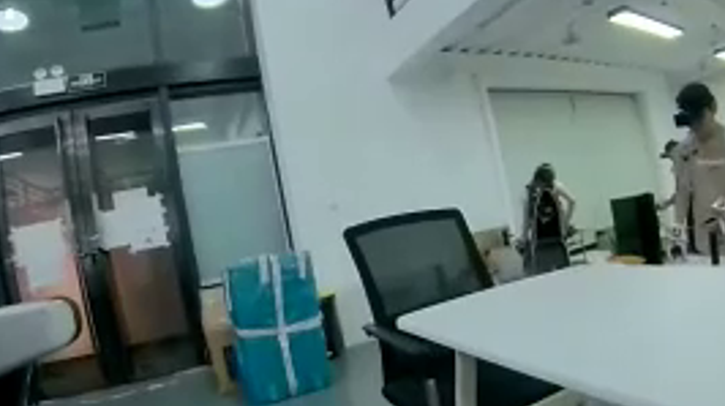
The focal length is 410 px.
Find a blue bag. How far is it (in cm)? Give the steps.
Location: (271, 328)
Endpoints: (233, 334), (319, 320)
Size in the image = sqrt((319 - 233)^2 + (334 - 320)^2) = 87 px
True size ≈ 52.8 cm
Distance = focal length * true size / size in the image = 410 * 52.8 / 87 = 248.8 cm
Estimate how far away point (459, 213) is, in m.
1.500
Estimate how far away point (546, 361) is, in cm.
46.6
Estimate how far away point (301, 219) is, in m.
3.483
